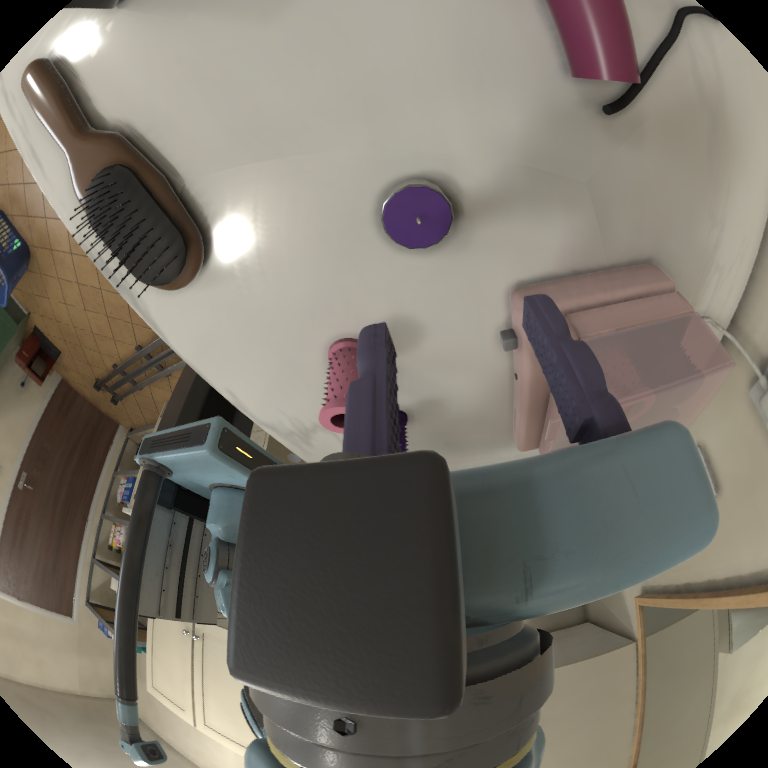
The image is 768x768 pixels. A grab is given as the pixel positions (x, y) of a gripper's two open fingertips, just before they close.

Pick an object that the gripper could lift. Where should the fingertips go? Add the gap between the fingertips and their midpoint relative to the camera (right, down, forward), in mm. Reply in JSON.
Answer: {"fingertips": [[363, 229], [467, 198]], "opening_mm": 59, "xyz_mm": [17, -92, 141]}

